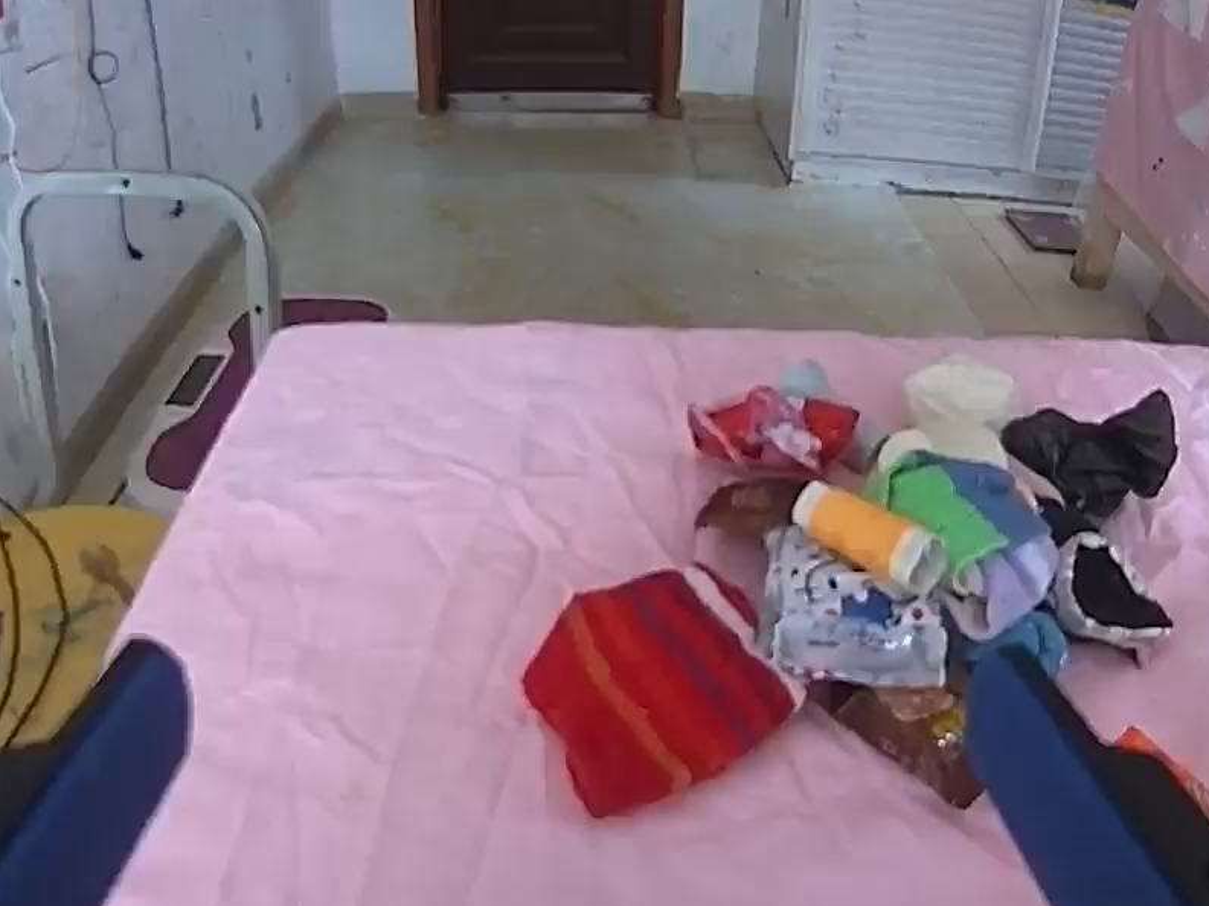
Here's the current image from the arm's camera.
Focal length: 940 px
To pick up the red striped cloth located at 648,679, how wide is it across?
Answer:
6.4 centimetres
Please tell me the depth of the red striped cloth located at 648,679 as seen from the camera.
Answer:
25.8 centimetres
